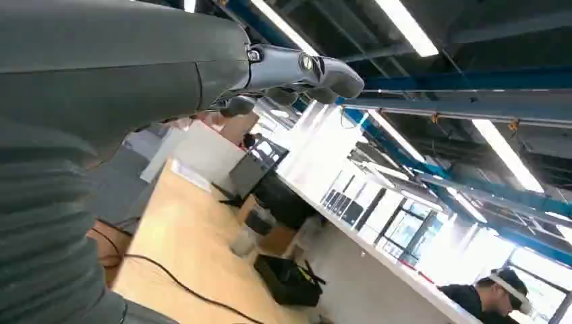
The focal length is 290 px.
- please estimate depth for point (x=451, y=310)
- The z-distance from the camera to point (x=451, y=310) is 45.0 centimetres.
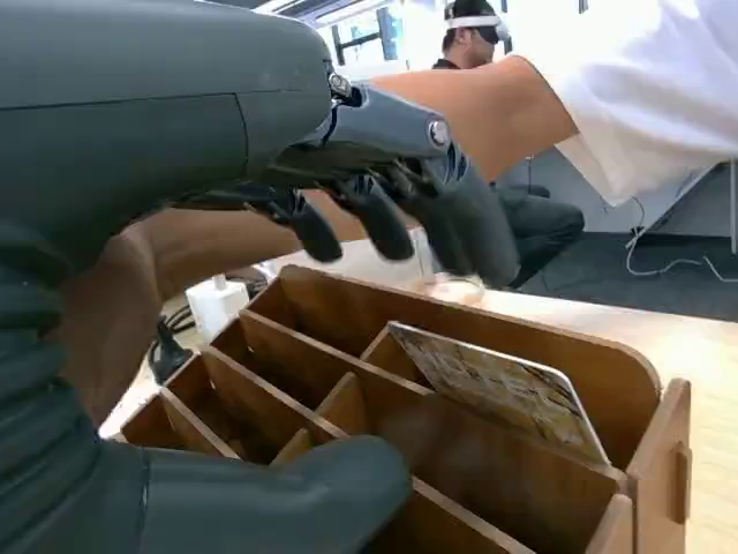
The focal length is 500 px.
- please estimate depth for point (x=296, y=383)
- The z-distance from the camera to point (x=296, y=383) is 23.9 centimetres.
